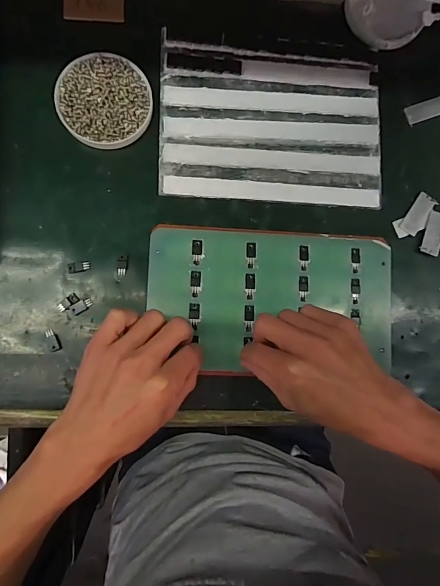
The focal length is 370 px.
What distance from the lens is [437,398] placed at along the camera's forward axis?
402 millimetres

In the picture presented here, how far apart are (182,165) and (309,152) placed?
14.5 cm

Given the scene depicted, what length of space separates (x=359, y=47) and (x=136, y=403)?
1.507 feet

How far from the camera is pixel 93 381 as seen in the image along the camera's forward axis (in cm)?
28.5

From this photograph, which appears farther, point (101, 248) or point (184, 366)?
point (101, 248)

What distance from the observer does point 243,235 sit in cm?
37.5

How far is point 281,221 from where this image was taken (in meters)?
0.41

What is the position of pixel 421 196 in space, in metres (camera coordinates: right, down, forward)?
(0.232, -0.111, 0.421)

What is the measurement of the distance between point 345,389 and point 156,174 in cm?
28.5

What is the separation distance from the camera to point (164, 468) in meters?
0.51

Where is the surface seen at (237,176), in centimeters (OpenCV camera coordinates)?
(2.0, -12.8, 40.4)

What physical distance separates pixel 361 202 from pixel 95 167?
0.30 metres

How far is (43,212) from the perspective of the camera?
1.282 feet

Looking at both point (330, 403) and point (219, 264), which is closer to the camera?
point (330, 403)

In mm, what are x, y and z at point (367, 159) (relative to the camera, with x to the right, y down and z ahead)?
(168, -153, 418)

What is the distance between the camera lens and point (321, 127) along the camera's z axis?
0.42 m

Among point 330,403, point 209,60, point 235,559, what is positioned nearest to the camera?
point 330,403

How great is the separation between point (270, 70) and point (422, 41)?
0.623ft

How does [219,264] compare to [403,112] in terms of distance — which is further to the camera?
[403,112]

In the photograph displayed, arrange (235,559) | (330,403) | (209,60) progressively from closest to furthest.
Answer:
(330,403)
(235,559)
(209,60)

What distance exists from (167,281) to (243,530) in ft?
0.91

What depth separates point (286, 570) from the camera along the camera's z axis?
34.8cm

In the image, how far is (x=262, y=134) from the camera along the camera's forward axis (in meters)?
0.41
